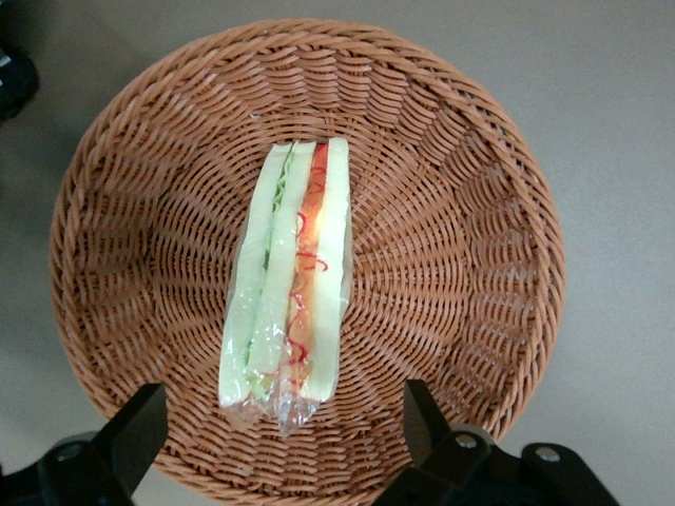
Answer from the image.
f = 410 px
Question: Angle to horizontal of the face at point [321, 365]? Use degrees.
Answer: 40 degrees

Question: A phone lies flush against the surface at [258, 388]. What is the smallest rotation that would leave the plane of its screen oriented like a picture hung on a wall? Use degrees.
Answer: 73 degrees

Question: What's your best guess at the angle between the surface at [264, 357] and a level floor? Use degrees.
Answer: 44 degrees

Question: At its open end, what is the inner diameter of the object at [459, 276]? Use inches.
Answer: 10.6 inches

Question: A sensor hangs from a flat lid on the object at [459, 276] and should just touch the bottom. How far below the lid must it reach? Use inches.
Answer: 1.8 inches

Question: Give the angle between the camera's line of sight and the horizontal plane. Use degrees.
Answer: 79 degrees

